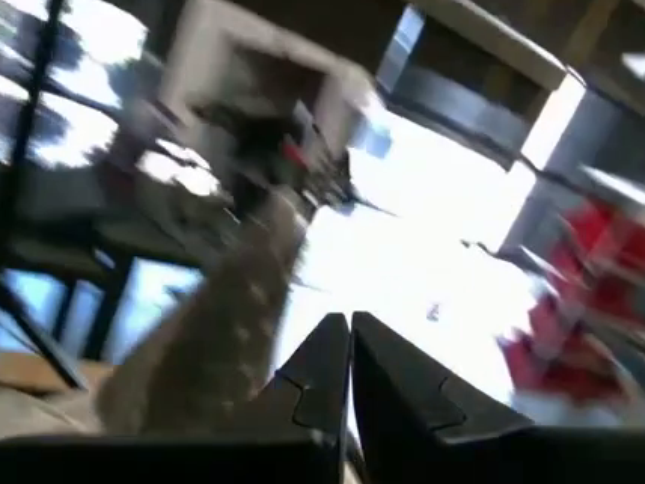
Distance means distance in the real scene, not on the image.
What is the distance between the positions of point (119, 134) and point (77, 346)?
2.019 metres

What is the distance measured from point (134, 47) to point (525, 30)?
2629 mm

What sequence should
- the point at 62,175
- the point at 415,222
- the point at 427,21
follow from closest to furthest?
the point at 62,175 → the point at 427,21 → the point at 415,222

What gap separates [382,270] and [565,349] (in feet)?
4.680

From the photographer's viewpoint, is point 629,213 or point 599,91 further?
point 599,91

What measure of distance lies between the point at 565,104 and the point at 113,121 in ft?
10.804

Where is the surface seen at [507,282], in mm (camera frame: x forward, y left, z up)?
(4267, -1587, -353)

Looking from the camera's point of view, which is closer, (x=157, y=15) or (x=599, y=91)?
(x=157, y=15)

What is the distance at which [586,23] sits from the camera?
11.786 ft

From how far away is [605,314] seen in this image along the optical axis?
10.539 ft

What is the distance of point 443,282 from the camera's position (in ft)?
13.675

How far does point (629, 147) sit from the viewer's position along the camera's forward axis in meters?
4.165

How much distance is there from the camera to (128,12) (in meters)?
2.790

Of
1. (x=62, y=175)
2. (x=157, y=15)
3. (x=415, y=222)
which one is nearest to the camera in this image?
(x=62, y=175)

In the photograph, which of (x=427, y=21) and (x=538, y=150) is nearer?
(x=427, y=21)

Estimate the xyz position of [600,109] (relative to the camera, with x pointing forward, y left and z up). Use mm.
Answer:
(3965, -2205, 1052)

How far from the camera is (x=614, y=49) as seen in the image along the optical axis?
3731 millimetres

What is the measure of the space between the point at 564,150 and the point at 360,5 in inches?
80.83

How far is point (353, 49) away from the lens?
3.253m

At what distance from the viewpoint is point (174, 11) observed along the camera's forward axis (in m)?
2.853

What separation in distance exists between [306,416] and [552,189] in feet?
14.777

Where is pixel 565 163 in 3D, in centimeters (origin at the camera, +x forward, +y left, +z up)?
(405.9, -198.0, 63.7)

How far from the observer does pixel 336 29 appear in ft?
10.421
